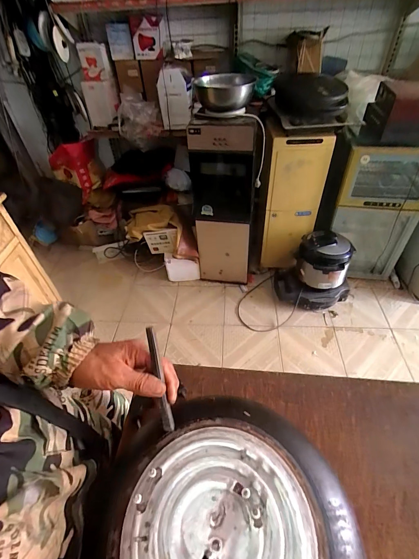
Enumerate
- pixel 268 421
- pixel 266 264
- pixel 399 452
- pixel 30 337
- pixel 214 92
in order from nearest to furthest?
pixel 30 337, pixel 268 421, pixel 399 452, pixel 214 92, pixel 266 264

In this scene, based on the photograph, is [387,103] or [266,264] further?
[266,264]

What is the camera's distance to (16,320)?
34.2 centimetres

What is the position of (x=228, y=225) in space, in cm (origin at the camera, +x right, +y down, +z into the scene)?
(10.0, -28.4, 151.6)

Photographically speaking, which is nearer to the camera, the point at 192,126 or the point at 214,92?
the point at 214,92

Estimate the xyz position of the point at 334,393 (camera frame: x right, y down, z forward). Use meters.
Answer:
(0.230, 0.210, 0.531)

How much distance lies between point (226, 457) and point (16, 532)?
0.700ft

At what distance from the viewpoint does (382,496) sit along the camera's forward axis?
431mm

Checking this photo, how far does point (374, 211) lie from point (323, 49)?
34.33 inches

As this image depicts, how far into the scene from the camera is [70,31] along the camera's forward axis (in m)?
1.52

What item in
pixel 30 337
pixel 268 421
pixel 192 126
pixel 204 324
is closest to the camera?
pixel 30 337

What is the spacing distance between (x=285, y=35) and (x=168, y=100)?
0.60m

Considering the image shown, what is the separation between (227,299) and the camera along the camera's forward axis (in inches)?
70.48

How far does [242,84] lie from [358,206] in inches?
34.41

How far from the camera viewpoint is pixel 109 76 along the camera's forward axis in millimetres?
1487

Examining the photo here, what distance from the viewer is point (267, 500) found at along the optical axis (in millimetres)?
315

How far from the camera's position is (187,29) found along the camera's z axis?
1.19 m

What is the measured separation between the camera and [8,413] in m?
0.33

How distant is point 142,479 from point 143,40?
167.3 centimetres

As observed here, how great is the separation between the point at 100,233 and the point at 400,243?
6.183 ft

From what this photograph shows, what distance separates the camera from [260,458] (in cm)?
34.5

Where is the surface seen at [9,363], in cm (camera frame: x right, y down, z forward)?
(-23.7, 10.0, 34.3)

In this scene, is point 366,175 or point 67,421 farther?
point 366,175
